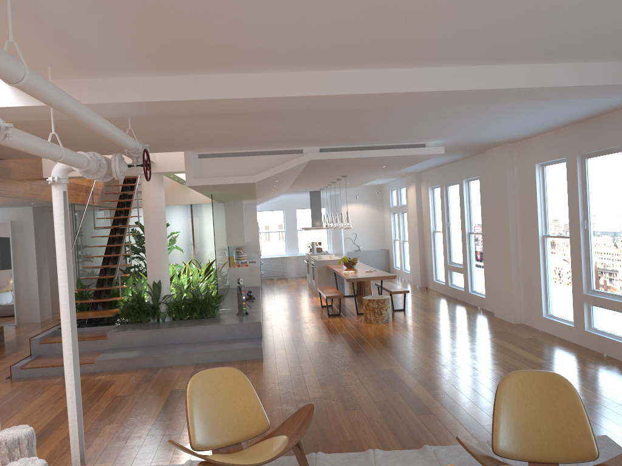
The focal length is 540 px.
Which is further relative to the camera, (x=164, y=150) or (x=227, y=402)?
(x=164, y=150)

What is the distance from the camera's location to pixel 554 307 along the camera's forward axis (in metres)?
7.32

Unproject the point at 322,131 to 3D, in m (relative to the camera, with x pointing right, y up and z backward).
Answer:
(0.13, 1.12, -5.93)

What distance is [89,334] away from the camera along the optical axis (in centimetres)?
759

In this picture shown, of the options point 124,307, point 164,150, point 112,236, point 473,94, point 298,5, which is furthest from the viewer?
point 112,236

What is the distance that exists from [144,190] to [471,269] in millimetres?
6027

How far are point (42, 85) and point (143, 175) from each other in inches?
223

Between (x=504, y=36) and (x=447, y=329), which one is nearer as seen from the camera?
(x=504, y=36)

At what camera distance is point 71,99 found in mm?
2822

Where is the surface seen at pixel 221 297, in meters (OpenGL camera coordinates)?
(-1.43, -1.02, -8.59)

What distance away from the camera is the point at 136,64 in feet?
11.3

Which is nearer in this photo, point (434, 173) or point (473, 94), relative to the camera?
point (473, 94)

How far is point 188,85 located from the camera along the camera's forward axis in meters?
3.78

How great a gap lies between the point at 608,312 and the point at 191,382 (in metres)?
4.94

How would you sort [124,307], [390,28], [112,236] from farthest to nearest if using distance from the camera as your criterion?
[112,236] > [124,307] > [390,28]

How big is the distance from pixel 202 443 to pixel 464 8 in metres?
2.99

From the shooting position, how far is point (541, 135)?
7.25 metres

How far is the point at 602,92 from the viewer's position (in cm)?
435

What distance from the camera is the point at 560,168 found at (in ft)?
23.1

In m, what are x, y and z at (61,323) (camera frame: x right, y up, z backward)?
(-1.84, -0.67, -3.98)

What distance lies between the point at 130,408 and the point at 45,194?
403 cm

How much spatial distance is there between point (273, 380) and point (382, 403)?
4.66 ft

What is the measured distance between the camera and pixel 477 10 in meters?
2.88
